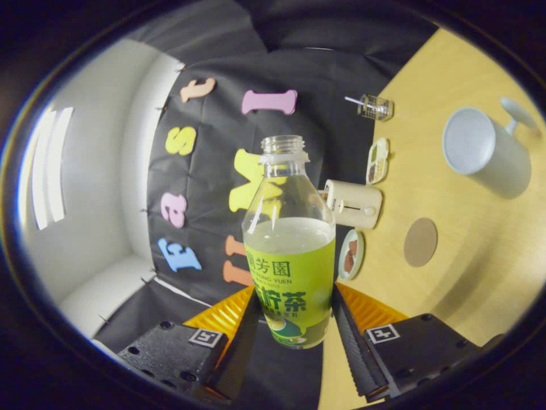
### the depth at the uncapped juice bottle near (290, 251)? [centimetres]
9.2

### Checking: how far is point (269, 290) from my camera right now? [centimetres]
10.0

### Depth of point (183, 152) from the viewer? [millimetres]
876

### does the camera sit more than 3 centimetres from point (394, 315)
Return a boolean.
True

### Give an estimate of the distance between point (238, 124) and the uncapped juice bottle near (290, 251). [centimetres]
86.6

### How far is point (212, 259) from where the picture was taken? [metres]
0.936

